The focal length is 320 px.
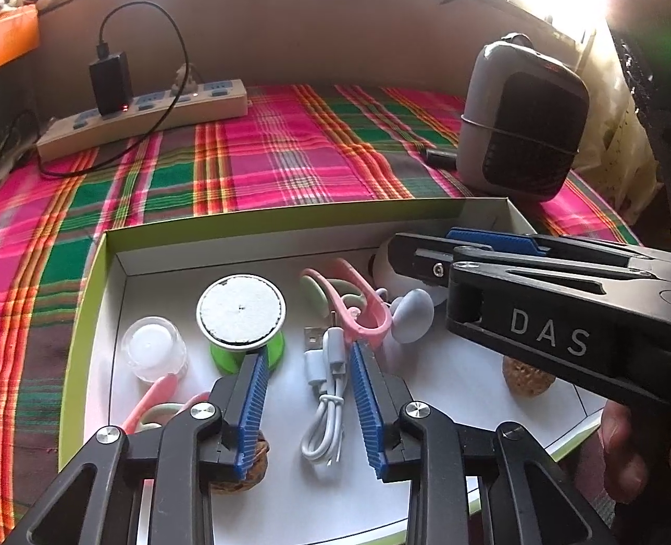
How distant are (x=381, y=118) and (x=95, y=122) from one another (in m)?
0.32

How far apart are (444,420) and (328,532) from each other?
67 millimetres

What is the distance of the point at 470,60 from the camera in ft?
1.45

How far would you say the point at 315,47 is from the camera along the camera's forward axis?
1.281 ft

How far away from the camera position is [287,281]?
0.17 metres

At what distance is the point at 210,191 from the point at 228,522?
20.1 centimetres

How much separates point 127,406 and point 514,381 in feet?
0.57

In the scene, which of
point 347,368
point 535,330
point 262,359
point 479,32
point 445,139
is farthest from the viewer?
point 479,32

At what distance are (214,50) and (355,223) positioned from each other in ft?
1.27

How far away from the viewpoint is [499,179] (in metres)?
0.23

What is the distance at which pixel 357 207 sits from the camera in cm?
16.3

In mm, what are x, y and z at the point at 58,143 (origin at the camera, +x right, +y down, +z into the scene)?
(-295, -140, 227)

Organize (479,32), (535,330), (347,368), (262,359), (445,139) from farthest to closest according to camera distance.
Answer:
(479,32)
(445,139)
(347,368)
(262,359)
(535,330)

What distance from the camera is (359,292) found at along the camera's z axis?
149 mm

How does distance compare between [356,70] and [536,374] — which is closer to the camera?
[536,374]

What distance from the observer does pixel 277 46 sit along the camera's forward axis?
37.5cm

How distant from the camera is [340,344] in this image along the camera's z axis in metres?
0.13

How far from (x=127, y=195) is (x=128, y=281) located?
9.3 centimetres

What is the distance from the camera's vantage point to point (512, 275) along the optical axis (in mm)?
65

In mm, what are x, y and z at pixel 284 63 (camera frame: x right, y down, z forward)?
(-69, -308, 398)

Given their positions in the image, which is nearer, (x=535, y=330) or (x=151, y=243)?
(x=535, y=330)

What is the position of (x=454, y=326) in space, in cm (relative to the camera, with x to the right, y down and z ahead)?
(2.9, 1.3, 7.4)

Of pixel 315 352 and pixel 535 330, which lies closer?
pixel 535 330
